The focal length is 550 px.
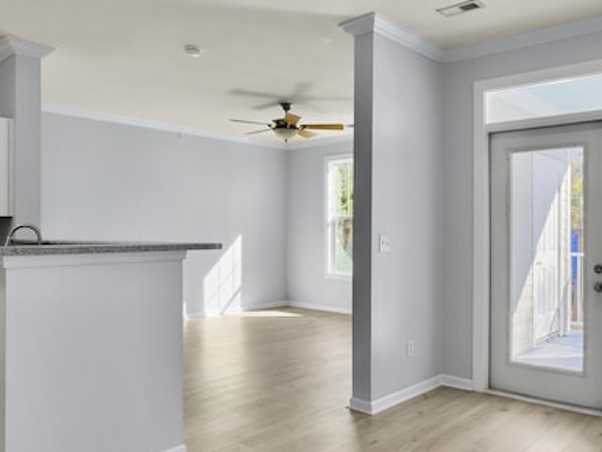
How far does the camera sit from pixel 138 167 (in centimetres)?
763

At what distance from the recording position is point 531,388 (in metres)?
3.88

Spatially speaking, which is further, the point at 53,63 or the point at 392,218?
the point at 53,63

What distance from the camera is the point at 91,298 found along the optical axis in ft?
9.04

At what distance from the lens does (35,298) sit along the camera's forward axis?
8.49 ft

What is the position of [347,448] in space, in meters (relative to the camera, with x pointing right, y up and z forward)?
(0.27, -1.30, 3.15)

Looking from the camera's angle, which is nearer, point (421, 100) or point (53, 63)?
point (421, 100)

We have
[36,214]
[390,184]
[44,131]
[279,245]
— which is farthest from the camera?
[279,245]

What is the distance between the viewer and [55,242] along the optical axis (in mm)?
3895

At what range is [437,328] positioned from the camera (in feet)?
14.3

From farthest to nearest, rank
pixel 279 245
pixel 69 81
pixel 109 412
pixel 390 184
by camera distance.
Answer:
pixel 279 245
pixel 69 81
pixel 390 184
pixel 109 412

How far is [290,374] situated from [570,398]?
7.58 feet

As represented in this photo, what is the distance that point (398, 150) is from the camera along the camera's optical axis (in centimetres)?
399

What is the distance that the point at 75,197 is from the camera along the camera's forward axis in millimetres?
7119

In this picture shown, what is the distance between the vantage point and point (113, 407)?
2814mm

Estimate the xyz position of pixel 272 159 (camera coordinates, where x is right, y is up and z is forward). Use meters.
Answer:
(-0.44, 1.08, 9.13)

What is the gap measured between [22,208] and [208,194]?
374cm

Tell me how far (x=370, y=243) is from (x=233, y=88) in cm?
280

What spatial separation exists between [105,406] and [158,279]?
0.66 m

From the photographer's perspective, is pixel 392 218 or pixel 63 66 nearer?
pixel 392 218

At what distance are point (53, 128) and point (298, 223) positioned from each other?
378cm

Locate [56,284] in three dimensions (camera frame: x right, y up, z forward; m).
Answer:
(-1.09, -0.27, 2.65)

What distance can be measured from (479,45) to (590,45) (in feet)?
2.76
